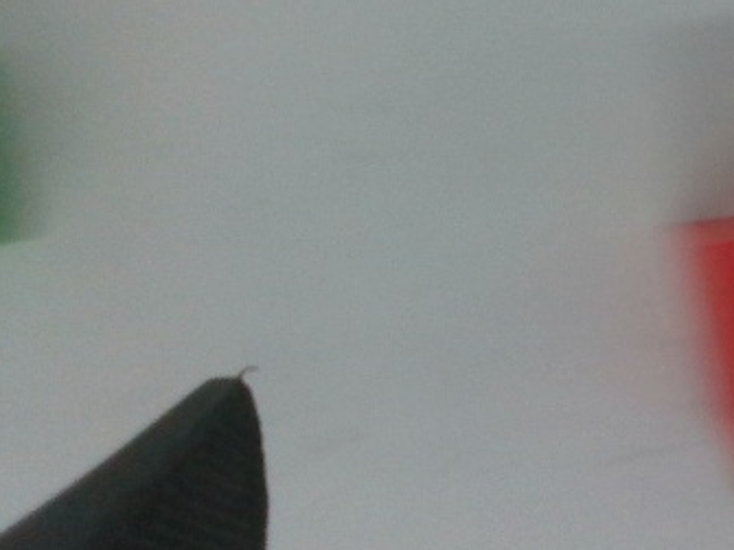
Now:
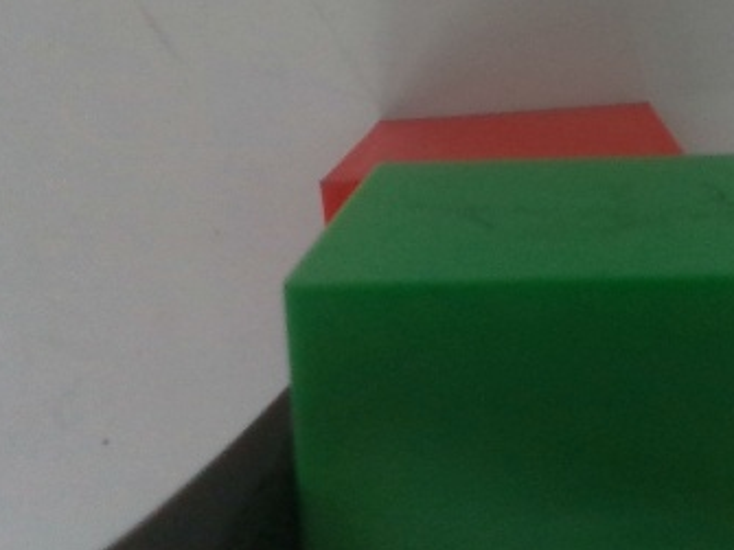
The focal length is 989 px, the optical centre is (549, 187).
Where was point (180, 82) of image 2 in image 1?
[590, 187]
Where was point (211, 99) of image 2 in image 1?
[610, 199]
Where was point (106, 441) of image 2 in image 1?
[523, 461]
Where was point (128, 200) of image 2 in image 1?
[549, 274]
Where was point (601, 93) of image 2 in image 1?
out of view
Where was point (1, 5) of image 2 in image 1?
[470, 139]
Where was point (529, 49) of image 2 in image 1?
out of view
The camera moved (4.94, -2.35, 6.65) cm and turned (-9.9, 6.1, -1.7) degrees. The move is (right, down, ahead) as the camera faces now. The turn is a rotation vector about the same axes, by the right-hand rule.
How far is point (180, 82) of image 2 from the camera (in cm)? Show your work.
Same point in image 1: (590, 187)
Lens distortion: small
Corrected for the turn = (590, 187) rotated by (9.9, -6.1, 1.7) degrees = (487, 14)
Shift in x = 487 − 180 = 307 px
Pixels from centre = 487 − 549 = -62 px
Depth = (focal length × move right − pixels from centre × move ahead) ÷ shift = (989 × 4.94 − (-62) × 6.65) ÷ 307 = (4885.66 − (-412.3)) ÷ 307 = 5297.96 ÷ 307 = 17.3 cm
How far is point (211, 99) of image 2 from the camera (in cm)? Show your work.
Same point in image 1: (610, 199)
Lens distortion: small
Corrected for the turn = (610, 199) rotated by (9.9, -6.1, 1.7) degrees = (507, 27)
Shift in x = 507 − 211 = 296 px
Pixels from centre = 507 − 549 = -42 px
Depth = (focal length × move right − pixels from centre × move ahead) ÷ shift = (989 × 4.94 − (-42) × 6.65) ÷ 296 = (4885.66 − (-279.3)) ÷ 296 = 5164.96 ÷ 296 = 17.4 cm
